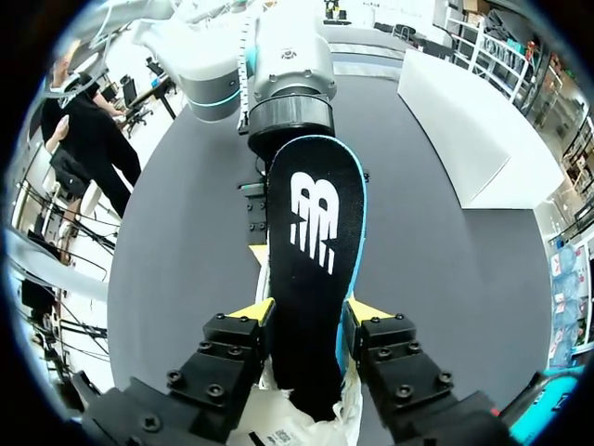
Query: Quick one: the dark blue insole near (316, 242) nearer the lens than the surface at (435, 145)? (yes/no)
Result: yes
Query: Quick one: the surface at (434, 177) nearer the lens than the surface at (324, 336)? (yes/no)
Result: no
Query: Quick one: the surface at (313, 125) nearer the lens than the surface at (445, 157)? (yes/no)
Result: yes
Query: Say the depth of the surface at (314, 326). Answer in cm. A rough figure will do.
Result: The surface at (314, 326) sits about 11 cm away.
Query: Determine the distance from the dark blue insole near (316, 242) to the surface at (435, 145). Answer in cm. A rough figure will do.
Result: 34 cm
